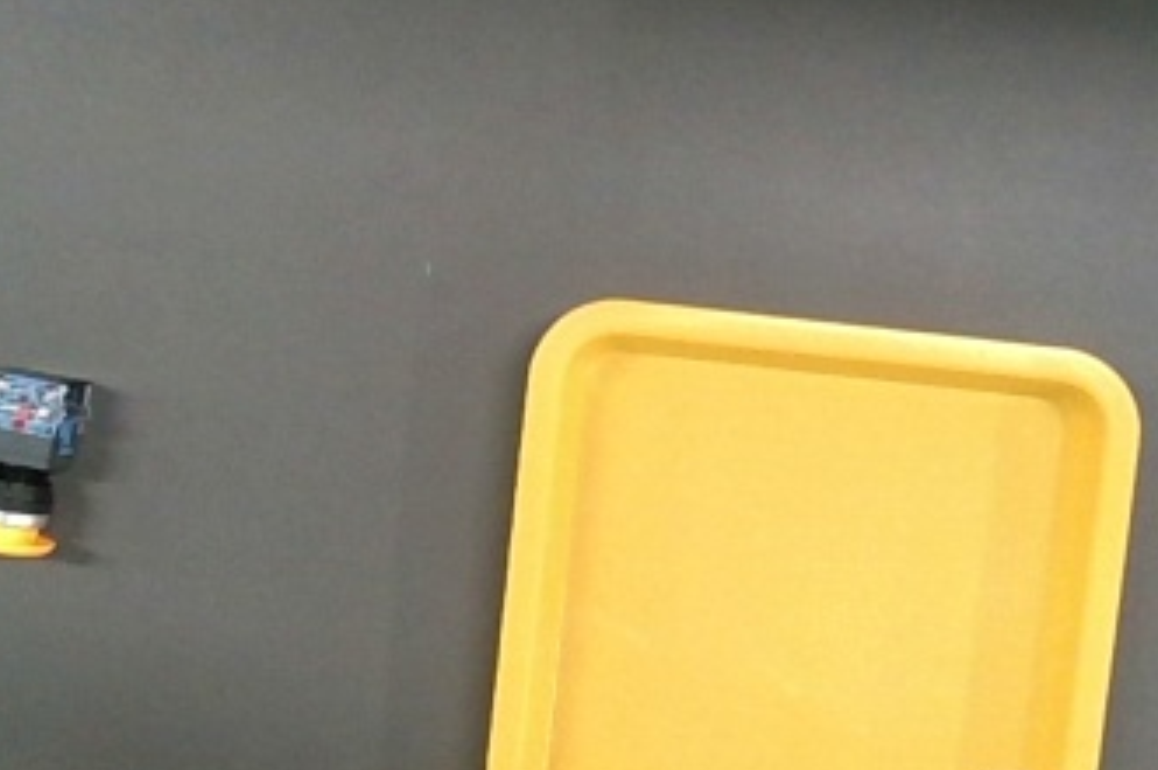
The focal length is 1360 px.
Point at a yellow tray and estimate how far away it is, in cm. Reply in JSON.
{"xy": [816, 554], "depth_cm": 61.2}
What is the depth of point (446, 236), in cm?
60.7
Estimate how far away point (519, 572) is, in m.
0.583
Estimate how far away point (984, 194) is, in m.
0.611
